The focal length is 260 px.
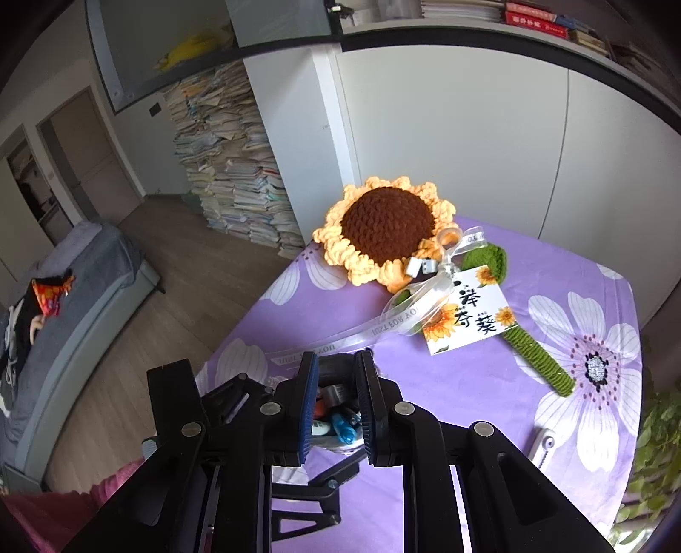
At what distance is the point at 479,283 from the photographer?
0.28 meters

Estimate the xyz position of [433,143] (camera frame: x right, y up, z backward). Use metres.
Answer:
(0.223, 0.343, -0.513)

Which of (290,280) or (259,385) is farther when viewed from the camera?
(290,280)

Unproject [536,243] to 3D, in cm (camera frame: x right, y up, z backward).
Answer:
(32.8, 7.8, -33.9)

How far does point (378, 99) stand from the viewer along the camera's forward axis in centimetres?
49.1

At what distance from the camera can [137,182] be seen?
102.37 inches

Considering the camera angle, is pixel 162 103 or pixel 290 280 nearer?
pixel 290 280

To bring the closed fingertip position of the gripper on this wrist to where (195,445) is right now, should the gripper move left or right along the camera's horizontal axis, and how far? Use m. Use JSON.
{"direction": "left", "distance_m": 0.043}

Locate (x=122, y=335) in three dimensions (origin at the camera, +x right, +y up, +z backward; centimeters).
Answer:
(-125.7, -26.2, -112.9)

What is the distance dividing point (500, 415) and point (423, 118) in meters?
0.58

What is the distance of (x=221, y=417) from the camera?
180 mm

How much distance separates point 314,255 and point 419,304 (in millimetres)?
209

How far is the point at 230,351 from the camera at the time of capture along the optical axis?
326 mm

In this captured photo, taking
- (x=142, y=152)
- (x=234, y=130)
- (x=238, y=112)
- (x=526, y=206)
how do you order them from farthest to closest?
(x=142, y=152) > (x=234, y=130) > (x=238, y=112) > (x=526, y=206)

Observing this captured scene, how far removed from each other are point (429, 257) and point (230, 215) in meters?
1.30

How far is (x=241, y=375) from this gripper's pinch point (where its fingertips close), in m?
0.13

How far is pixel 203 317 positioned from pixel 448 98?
1.22m

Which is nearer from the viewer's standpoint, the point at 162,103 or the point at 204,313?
the point at 204,313

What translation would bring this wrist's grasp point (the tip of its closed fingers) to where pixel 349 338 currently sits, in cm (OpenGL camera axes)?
(1.2, -2.1, -17.9)

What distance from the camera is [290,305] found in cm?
36.0

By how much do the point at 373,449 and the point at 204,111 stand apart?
123.8 cm

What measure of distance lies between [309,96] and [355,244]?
44.6cm

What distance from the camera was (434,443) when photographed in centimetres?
6.1

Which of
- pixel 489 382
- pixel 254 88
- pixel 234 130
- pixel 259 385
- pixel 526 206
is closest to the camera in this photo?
pixel 259 385

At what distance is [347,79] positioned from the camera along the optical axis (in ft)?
1.57

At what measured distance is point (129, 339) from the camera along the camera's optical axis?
3.610 ft

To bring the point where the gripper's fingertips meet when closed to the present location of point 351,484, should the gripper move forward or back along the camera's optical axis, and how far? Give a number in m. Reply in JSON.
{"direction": "forward", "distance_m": 0.072}
